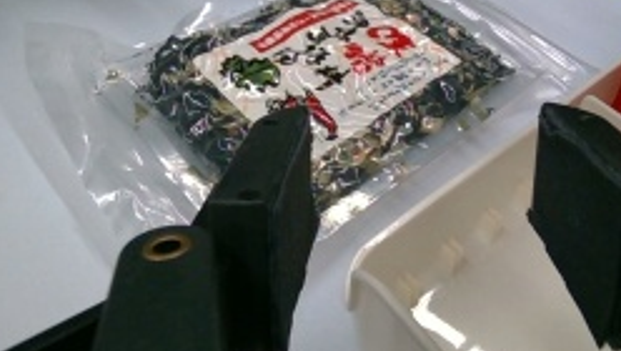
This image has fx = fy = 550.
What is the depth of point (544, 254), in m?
0.240
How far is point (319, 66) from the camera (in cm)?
30.8
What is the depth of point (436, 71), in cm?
31.4
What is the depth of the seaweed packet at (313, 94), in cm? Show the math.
Real size ≈ 27.3 cm
Edges: (79, 160), (535, 33)
Apparent size = √((535 - 79)² + (160 - 33)²) = 473 px
Depth = focal length · real size / apparent size = 550 · 27.3 / 473 = 31.7 cm
